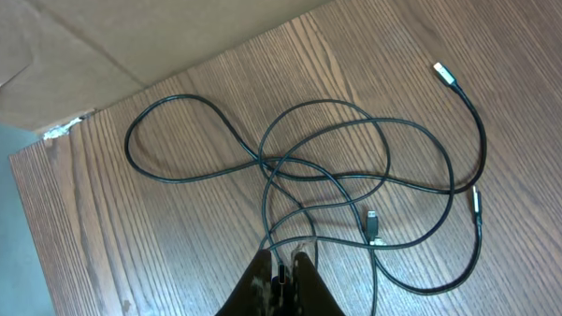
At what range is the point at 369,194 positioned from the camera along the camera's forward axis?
0.342m

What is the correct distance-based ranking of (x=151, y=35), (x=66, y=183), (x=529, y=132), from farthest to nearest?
(x=66, y=183)
(x=529, y=132)
(x=151, y=35)

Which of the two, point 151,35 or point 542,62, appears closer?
point 151,35

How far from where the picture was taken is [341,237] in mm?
339

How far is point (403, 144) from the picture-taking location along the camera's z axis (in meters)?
0.349

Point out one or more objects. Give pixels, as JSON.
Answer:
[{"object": "cables", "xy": [278, 165]}]

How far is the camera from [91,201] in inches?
14.62

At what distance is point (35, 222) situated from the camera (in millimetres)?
374

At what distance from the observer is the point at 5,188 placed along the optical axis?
4.184 ft

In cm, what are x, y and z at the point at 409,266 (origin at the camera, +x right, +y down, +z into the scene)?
(14.0, 11.9, 32.8)

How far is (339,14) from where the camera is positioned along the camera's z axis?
0.380 metres

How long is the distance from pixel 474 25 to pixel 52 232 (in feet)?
1.874

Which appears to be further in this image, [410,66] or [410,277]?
[410,66]

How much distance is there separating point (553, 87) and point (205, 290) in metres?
0.464

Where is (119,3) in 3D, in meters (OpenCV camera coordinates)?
(-0.139, -0.133, 0.261)

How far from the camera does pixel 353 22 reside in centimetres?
37.7

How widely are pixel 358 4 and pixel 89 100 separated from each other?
0.350 metres

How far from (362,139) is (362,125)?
1.7 cm
